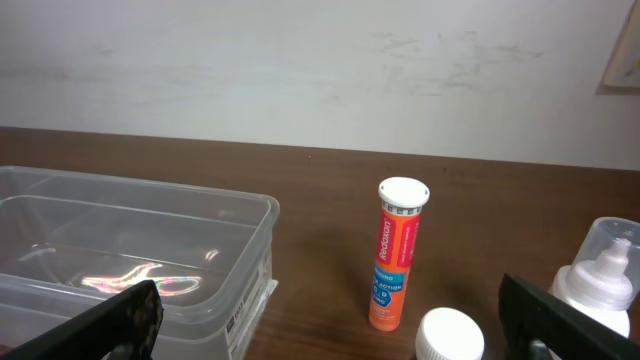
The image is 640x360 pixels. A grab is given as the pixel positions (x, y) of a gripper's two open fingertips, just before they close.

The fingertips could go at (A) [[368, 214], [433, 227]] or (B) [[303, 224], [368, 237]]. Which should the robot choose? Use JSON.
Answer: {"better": "A", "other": "finger_hits_object"}

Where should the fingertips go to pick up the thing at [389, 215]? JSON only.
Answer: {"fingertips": [[361, 217], [439, 230]]}

